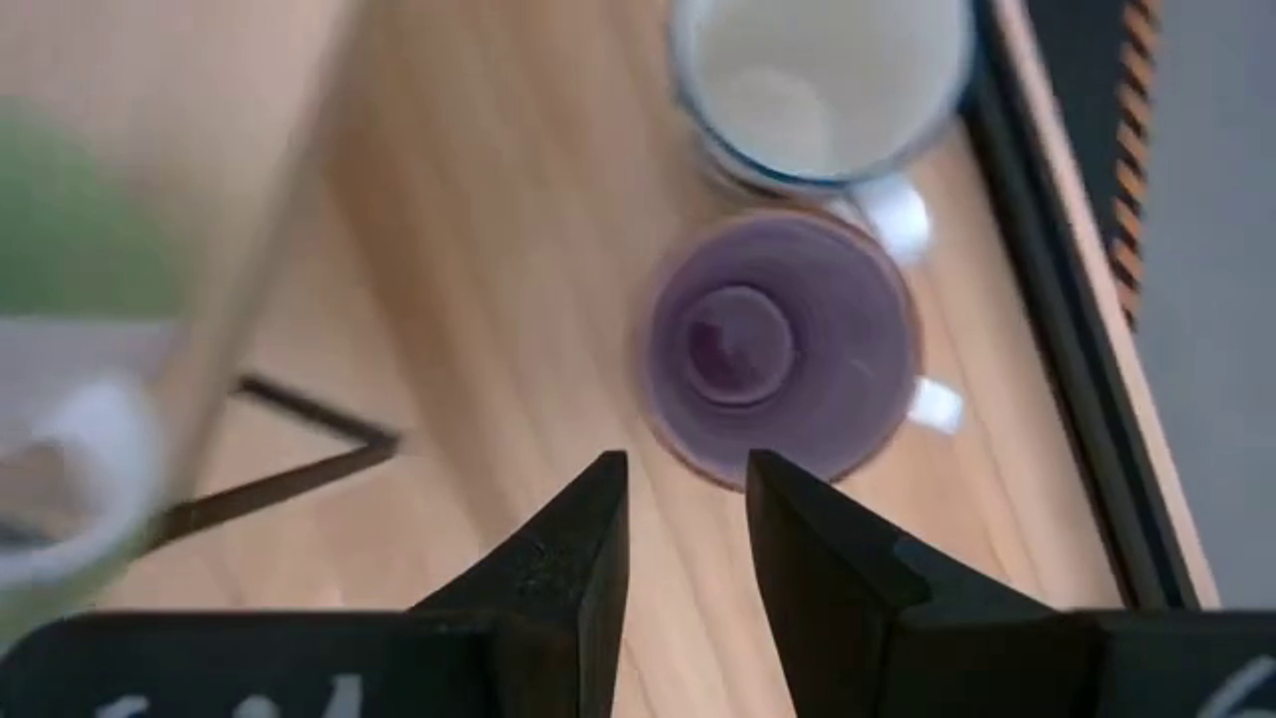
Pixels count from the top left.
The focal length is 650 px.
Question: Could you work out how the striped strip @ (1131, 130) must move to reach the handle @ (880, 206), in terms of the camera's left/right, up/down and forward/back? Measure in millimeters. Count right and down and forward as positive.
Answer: -151, 57, -92

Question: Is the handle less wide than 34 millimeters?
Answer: yes

